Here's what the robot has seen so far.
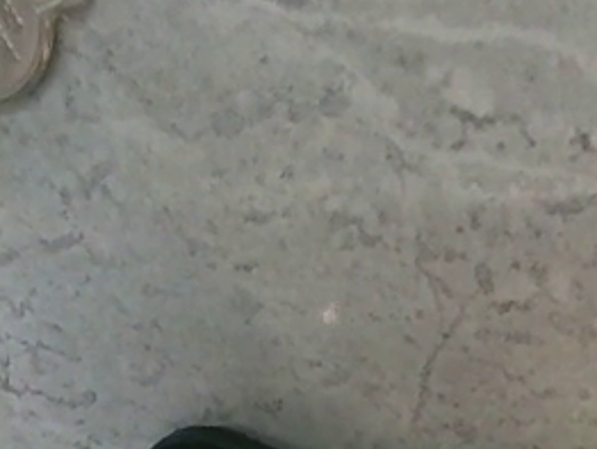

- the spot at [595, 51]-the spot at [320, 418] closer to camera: the spot at [595, 51]
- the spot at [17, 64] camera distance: 98 mm
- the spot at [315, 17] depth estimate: 90 mm
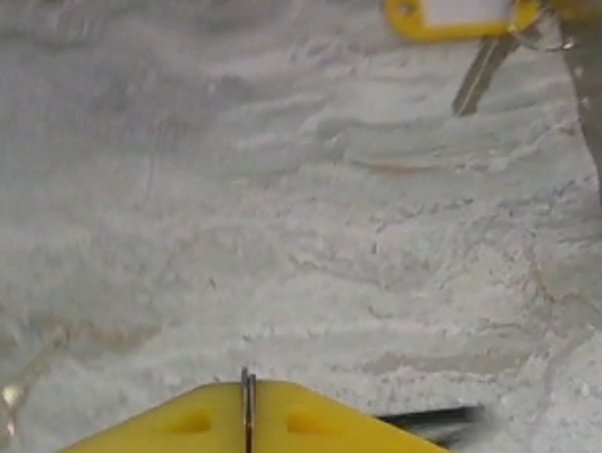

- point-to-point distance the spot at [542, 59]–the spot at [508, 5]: 20 mm
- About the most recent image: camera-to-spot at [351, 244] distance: 233 mm
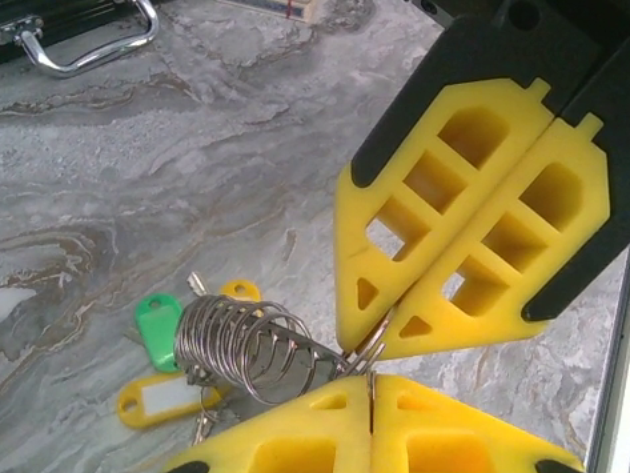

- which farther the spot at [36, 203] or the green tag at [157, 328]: the spot at [36, 203]
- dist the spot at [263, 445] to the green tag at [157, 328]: 203 mm
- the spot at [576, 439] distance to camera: 264 mm
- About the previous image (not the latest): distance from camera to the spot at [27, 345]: 216 mm
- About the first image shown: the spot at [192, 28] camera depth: 94 mm
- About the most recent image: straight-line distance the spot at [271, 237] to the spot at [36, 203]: 137 mm
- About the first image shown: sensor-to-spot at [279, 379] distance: 105 mm
